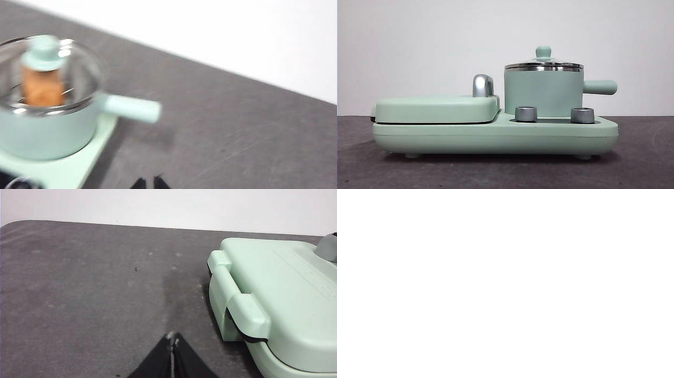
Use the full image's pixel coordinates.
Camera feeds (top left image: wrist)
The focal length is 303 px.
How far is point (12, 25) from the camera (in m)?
0.732
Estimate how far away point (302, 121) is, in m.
0.685
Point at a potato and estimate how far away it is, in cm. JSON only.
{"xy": [42, 89], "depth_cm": 38.6}
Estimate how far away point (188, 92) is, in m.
0.679
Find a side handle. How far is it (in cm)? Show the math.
Pixel: (133, 109)
Opposite edges: (101, 103), (161, 113)
Apparent size = √((161 − 101)² + (113 − 103)²) = 61 px
Physical size ≈ 8.4 cm
Depth = focal length × physical size ÷ apparent size = 303 × 8.4 ÷ 61 = 41.7 cm
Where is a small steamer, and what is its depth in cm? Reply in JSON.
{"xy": [38, 130], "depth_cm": 35.8}
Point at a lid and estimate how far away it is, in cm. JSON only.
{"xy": [43, 56], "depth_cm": 36.5}
